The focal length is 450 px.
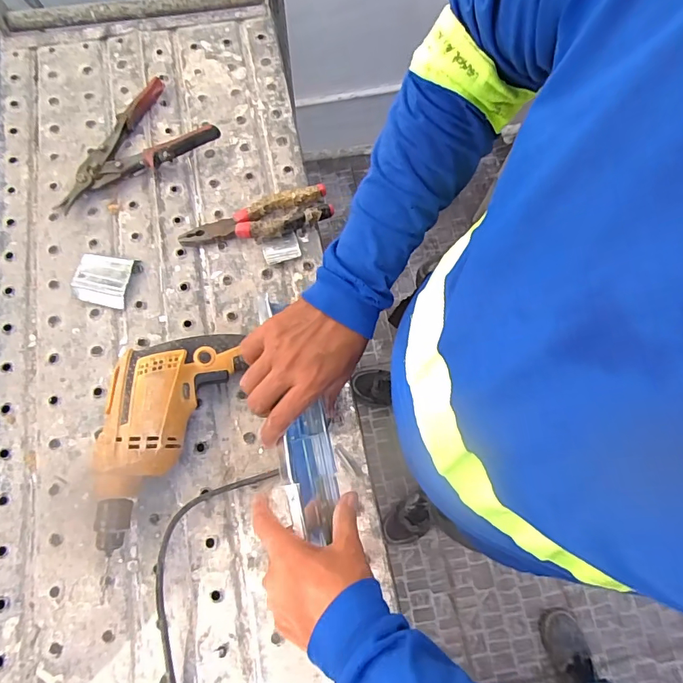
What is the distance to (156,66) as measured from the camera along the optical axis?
2.170 ft

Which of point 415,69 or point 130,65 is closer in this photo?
point 415,69

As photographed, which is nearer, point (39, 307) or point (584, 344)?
point (584, 344)

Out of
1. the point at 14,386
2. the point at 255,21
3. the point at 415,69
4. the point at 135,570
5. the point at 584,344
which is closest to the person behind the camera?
the point at 584,344

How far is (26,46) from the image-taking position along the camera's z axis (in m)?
0.67

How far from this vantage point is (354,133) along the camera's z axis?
158.0 cm

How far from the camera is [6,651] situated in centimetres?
43.4

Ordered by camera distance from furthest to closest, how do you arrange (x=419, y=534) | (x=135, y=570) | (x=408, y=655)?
(x=419, y=534) > (x=135, y=570) > (x=408, y=655)

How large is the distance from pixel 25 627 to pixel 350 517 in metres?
0.35

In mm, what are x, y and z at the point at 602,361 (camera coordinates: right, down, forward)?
(114, 9, 195)

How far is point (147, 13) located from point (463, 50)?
64.5 cm

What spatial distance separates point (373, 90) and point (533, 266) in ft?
4.66

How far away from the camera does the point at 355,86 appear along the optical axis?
1.39 meters

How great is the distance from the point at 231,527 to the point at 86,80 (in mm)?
662

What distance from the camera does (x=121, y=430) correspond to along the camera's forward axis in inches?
16.83

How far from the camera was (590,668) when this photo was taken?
1127 millimetres

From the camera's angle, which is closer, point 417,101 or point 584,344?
point 584,344

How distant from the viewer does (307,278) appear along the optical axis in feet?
1.86

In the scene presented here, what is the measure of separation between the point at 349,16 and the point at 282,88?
66.9 cm

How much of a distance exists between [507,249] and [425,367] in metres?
0.10

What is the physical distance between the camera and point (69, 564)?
46.0 cm

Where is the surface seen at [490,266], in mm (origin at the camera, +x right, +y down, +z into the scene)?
(83, -42, 249)

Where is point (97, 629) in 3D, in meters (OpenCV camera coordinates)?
(-0.241, 0.284, 0.440)
